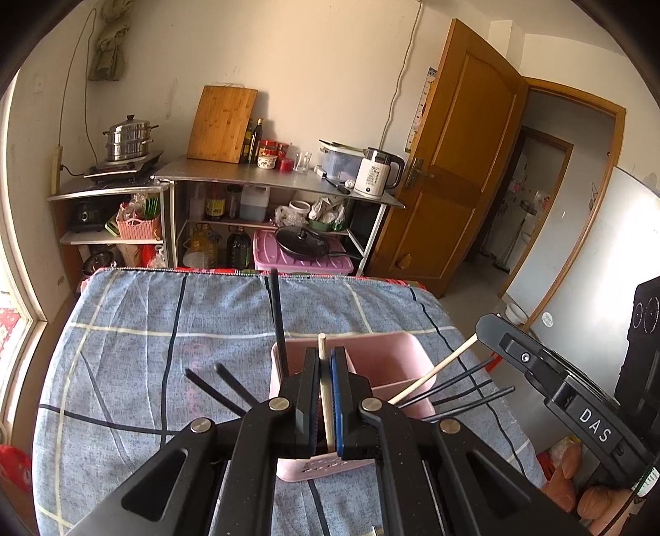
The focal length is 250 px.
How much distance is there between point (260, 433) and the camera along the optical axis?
0.065 meters

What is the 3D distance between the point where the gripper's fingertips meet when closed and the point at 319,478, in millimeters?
206

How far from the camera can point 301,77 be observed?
41.27 inches

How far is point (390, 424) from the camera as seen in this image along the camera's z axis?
0.069m

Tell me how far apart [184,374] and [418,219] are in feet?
4.815

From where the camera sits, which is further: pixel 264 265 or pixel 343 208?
pixel 343 208

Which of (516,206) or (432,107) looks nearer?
(432,107)

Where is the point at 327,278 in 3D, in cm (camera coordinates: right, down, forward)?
(0.1, -2.1, 53.6)

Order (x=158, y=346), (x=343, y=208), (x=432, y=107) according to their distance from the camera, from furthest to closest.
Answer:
(x=343, y=208) > (x=432, y=107) > (x=158, y=346)

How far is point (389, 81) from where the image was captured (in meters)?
1.146

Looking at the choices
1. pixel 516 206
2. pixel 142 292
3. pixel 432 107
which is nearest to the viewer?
pixel 142 292

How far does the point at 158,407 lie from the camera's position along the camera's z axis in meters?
0.234

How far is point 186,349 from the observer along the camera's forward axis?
316 mm

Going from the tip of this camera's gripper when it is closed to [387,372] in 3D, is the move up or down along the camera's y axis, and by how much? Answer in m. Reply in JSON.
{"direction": "down", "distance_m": 0.058}

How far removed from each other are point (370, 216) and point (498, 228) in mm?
2658

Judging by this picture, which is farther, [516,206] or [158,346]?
[516,206]

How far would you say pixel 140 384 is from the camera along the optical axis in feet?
0.807

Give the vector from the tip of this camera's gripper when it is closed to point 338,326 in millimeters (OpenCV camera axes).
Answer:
(20, 31, 310)

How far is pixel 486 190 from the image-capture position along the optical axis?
1.407 m

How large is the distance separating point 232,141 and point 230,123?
106 mm

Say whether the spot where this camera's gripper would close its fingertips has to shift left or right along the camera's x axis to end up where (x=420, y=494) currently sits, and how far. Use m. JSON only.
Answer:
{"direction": "right", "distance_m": 0.023}

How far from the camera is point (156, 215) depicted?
93.2 centimetres

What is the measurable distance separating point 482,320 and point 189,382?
325 mm

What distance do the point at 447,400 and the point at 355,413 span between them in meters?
0.363

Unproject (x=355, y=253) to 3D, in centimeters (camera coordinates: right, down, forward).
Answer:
(16.9, -20.9, 148.6)

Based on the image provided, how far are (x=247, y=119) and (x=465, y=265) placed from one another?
112.36 inches

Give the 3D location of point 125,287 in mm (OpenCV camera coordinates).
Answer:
(-371, -3, 358)
